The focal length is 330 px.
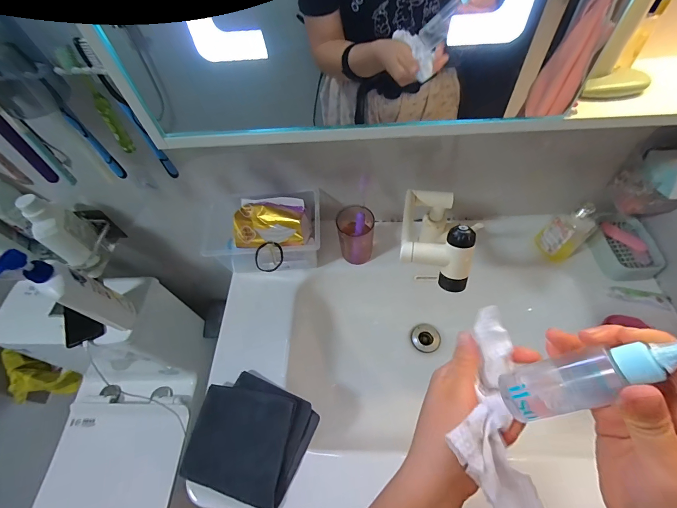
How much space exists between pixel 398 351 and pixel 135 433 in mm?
890

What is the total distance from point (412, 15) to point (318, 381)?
75.6 centimetres

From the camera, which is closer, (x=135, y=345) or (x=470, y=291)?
(x=470, y=291)

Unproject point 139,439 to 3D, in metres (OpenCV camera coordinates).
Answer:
(-0.627, 0.584, 1.032)

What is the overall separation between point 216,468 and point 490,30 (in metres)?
0.630

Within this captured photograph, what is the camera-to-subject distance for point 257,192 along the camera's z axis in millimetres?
655

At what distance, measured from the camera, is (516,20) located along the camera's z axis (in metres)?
0.277

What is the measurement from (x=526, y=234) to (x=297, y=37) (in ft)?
2.387

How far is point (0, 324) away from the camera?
772 mm

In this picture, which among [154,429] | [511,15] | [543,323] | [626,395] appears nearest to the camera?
[626,395]

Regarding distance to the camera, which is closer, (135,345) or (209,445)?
(209,445)

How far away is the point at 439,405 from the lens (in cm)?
25.9

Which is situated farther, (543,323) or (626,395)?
(543,323)

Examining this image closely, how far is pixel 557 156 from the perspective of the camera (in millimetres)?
623

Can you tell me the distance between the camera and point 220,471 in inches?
18.95

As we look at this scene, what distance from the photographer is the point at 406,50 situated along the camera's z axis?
0.553m

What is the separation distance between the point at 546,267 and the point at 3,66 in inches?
33.80

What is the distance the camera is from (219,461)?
1.598 ft

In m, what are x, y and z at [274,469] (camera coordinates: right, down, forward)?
(-0.093, 0.314, 0.477)

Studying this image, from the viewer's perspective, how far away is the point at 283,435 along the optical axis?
1.651 feet

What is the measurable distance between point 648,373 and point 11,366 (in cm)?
172.9

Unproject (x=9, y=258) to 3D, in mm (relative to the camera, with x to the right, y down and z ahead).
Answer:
(-531, 7, 529)

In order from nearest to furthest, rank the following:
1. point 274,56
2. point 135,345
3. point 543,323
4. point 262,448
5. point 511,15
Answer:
point 511,15 < point 262,448 < point 543,323 < point 135,345 < point 274,56
